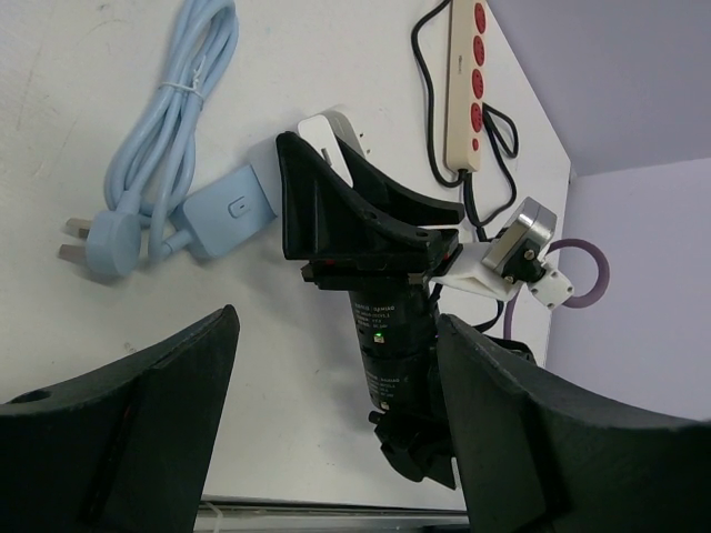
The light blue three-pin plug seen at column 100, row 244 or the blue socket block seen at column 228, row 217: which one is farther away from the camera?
blue socket block
